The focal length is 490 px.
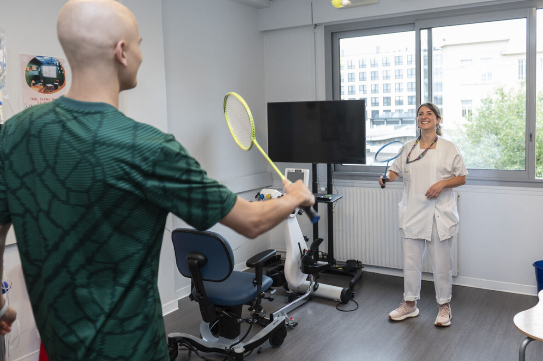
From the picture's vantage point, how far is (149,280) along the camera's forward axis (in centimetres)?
110

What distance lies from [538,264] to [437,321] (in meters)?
1.06

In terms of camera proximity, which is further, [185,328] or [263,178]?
[263,178]

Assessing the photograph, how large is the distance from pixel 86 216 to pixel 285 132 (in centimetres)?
357

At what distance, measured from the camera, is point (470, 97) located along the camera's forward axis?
13.8 ft

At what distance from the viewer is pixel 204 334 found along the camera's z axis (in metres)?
3.04

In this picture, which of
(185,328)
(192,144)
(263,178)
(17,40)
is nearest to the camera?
(17,40)

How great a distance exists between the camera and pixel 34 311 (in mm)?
1152

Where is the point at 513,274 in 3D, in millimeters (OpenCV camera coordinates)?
(2003, 777, 3995)

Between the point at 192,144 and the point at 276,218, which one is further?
the point at 192,144

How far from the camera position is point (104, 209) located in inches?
39.7

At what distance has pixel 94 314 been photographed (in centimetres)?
103

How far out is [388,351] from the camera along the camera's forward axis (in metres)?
3.06

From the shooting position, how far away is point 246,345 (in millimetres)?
2908

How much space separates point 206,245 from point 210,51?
2352 millimetres

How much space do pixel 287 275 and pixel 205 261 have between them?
45.0 inches

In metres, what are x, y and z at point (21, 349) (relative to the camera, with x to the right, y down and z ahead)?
(-1.54, 1.04, 3.01)

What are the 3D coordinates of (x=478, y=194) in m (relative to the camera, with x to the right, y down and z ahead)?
(1.75, 0.12, 4.10)

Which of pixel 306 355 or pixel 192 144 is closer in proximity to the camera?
pixel 306 355

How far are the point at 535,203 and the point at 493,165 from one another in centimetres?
46

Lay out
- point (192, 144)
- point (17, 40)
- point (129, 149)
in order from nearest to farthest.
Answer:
point (129, 149), point (17, 40), point (192, 144)

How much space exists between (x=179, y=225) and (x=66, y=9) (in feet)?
10.2

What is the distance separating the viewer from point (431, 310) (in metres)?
3.68
